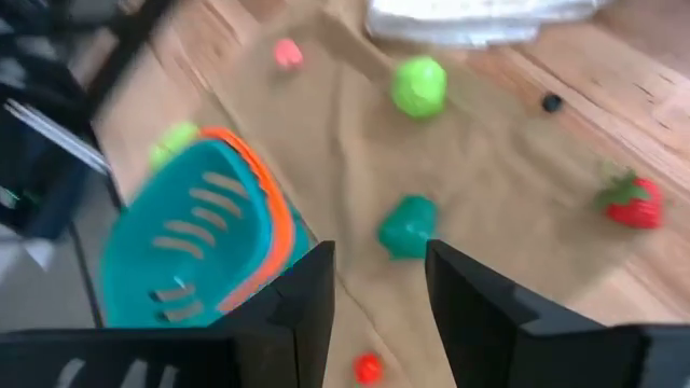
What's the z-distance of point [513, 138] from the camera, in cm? 29.1 centimeters.
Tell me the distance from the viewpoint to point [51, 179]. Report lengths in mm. 672 millimeters.
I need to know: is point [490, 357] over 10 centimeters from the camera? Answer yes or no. No.
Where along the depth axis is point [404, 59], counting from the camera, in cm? 34.8 centimeters.
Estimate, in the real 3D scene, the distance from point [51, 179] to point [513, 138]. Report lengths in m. 0.810 meters.
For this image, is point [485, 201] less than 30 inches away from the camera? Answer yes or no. Yes.
